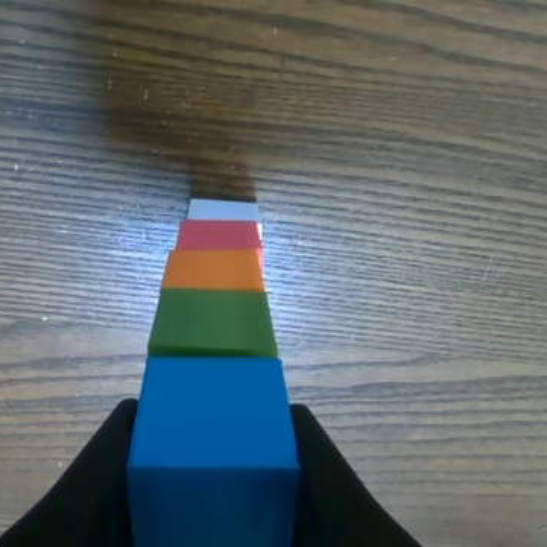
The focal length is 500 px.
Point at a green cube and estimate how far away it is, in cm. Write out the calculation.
Location: (211, 324)
Edges: (156, 321), (271, 324)
Size in pixels = √((271 - 156)² + (324 - 321)²) = 115 px
Actual size ≈ 2.5 cm
Depth = focal length × actual size / size in pixels = 500 × 2.5 / 115 = 10.9 cm
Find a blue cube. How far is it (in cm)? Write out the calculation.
Location: (215, 470)
Edges: (129, 452), (295, 452)
Size in pixels = 295 - 129 = 166 px
Actual size ≈ 2.6 cm
Depth = focal length × actual size / size in pixels = 500 × 2.6 / 166 = 7.8 cm
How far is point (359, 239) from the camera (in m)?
0.197
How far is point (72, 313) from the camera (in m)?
0.213
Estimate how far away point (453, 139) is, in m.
0.181
